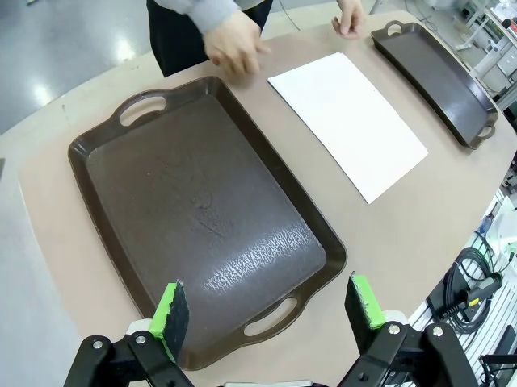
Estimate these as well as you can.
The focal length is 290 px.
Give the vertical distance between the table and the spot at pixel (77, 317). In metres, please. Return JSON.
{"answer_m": 0.000}
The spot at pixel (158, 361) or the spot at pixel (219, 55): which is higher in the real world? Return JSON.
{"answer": "spot at pixel (158, 361)"}
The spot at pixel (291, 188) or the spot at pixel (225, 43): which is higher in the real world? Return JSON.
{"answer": "spot at pixel (225, 43)"}
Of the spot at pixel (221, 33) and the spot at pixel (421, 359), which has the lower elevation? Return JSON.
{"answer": "spot at pixel (221, 33)"}
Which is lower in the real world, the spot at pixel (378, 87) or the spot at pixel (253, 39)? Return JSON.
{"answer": "spot at pixel (378, 87)"}
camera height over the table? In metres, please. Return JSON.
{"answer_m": 0.408}
